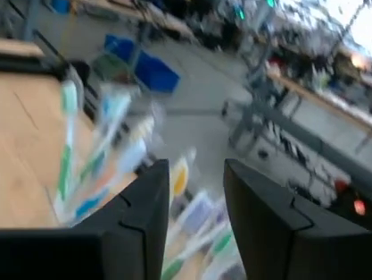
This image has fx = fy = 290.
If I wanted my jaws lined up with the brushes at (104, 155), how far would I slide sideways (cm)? Maybe 7.5 centimetres to the left.
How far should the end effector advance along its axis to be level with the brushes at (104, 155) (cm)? 16.4 centimetres forward.
